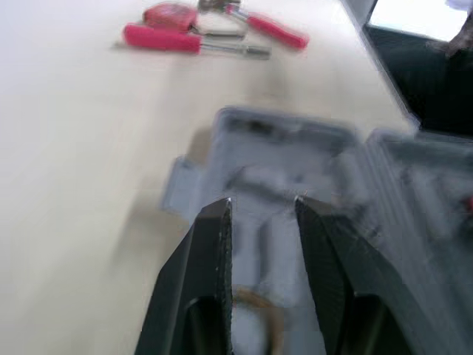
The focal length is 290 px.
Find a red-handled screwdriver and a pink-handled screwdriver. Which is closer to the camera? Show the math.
Red-handled screwdriver: at (137, 35), depth ≈ 33.4 cm
Pink-handled screwdriver: at (298, 41), depth ≈ 37.7 cm
Compare the depths: 33.4 < 37.7
Closer: red-handled screwdriver
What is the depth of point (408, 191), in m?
0.201
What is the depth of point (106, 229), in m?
0.171
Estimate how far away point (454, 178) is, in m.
0.218
